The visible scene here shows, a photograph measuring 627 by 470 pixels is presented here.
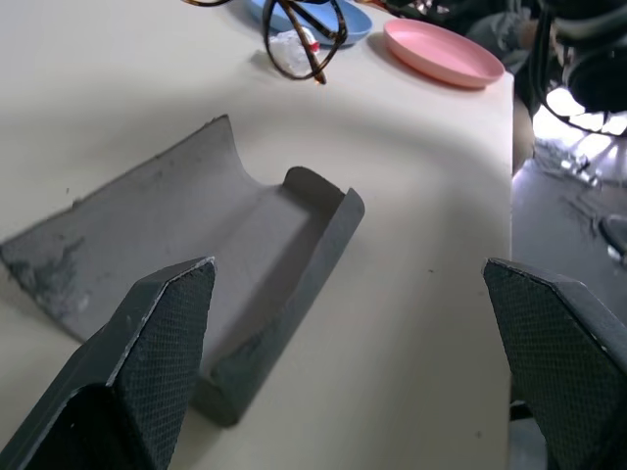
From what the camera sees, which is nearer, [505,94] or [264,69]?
[264,69]

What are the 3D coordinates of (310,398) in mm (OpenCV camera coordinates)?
(-2, 73, 172)

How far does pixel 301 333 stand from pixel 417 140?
26.2cm

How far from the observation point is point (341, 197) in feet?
0.81

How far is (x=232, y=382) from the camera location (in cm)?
14.4

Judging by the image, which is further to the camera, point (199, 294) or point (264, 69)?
point (264, 69)

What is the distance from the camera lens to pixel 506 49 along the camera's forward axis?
100.8 centimetres

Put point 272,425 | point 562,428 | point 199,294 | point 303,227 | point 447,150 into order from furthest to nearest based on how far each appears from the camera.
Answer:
point 447,150 > point 303,227 > point 272,425 > point 199,294 > point 562,428

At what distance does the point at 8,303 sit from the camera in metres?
0.17

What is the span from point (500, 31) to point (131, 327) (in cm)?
120.9

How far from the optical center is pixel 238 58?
1.359 ft

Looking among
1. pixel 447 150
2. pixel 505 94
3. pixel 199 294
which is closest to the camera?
pixel 199 294

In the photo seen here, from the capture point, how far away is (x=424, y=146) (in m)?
0.38

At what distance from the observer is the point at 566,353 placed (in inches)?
2.69

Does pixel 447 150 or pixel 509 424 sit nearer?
pixel 509 424

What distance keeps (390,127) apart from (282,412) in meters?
0.30

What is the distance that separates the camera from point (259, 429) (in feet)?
0.52

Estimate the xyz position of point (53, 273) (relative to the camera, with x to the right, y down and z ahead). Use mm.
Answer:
(-121, 17, 175)

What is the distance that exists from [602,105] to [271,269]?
338 millimetres

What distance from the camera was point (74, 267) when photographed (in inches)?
7.16

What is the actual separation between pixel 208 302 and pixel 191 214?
14.4 cm

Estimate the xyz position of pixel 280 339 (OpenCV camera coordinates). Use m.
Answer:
(-0.015, 0.045, 0.167)

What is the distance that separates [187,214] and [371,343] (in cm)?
13.0
